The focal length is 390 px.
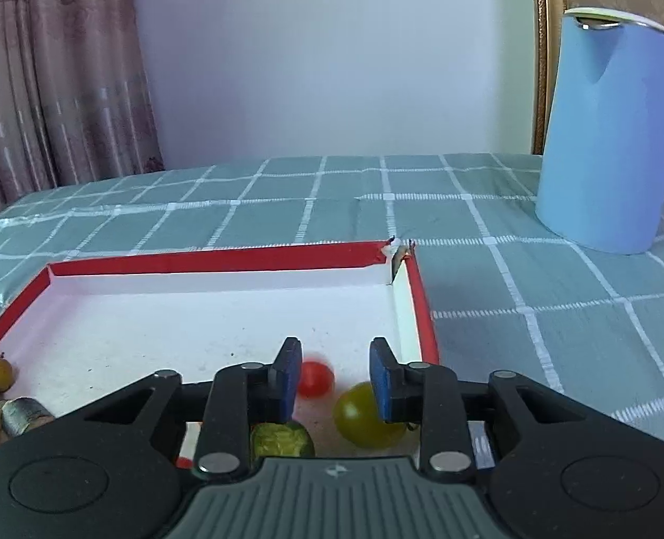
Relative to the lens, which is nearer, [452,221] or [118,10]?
[452,221]

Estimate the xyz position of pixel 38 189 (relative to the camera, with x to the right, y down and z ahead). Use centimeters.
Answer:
(-78.2, -20.4, 81.7)

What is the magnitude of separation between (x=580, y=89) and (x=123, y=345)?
0.429 metres

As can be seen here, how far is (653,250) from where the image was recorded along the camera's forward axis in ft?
0.989

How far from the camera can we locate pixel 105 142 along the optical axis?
1.078 metres

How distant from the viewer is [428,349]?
7.47 inches

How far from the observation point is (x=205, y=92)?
3.592 feet

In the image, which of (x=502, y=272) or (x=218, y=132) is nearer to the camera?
(x=502, y=272)

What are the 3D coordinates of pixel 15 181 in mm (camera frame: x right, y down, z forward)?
(-799, -211, 734)

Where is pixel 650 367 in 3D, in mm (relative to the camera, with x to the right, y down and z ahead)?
(206, 67, 188)

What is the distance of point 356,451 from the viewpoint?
0.560 ft

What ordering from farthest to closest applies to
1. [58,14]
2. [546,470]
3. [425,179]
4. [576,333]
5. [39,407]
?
[58,14] > [425,179] > [576,333] > [39,407] > [546,470]

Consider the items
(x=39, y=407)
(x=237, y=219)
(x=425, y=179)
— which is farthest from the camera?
(x=425, y=179)

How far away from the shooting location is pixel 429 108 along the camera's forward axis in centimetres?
92.2

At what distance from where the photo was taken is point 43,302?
0.920ft

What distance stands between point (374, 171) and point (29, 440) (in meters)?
0.507

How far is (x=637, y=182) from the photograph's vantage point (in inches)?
10.67

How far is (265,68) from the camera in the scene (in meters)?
0.999

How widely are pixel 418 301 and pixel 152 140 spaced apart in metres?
1.296

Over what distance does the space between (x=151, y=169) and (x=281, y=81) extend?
60.0 cm

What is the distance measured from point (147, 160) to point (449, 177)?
114.9 centimetres

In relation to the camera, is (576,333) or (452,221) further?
(452,221)

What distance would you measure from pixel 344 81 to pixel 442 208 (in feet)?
2.313
